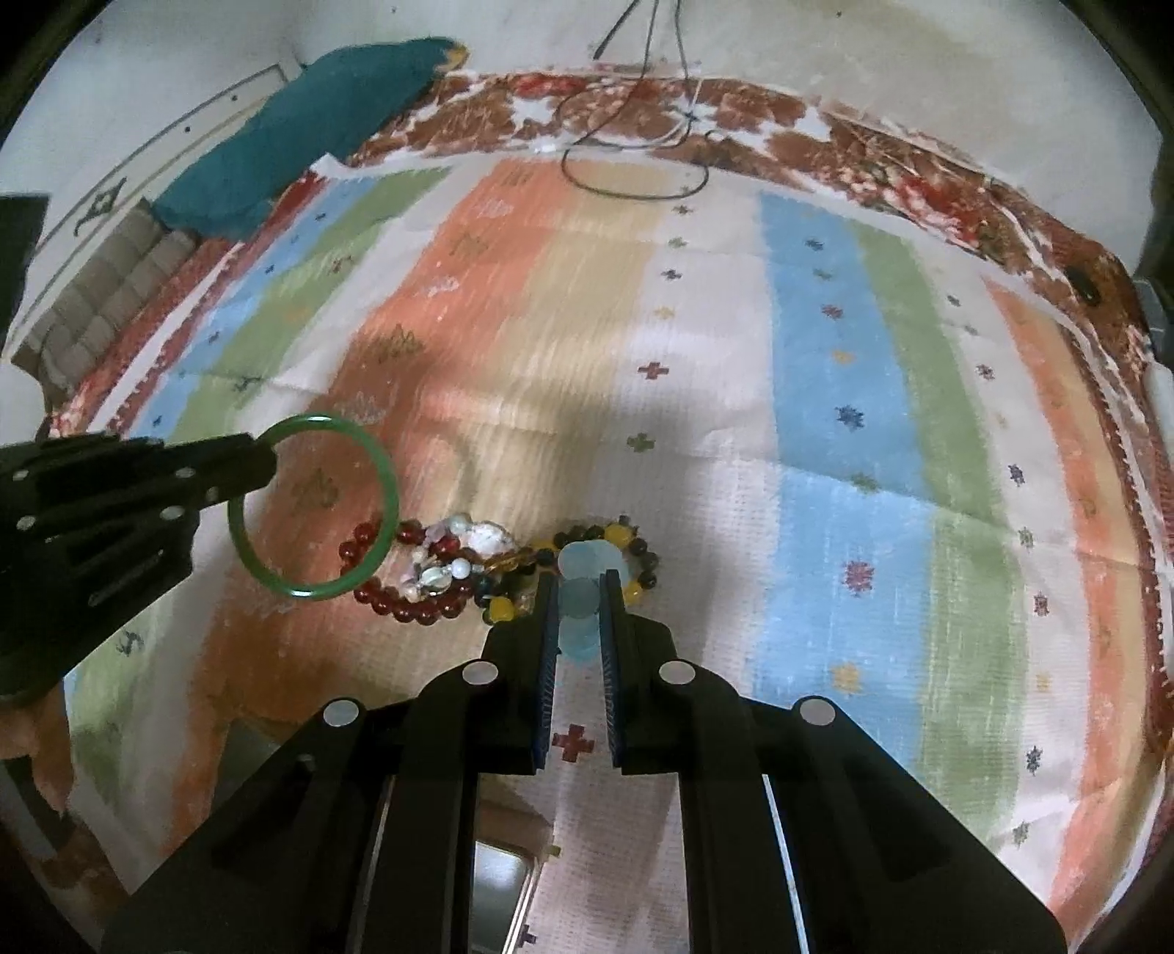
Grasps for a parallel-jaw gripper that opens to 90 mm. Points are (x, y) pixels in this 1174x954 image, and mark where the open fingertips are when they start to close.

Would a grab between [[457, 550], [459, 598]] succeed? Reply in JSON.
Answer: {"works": true}

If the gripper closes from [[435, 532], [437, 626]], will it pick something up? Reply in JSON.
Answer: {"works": true}

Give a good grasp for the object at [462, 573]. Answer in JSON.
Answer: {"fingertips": [[453, 606], [458, 543]]}

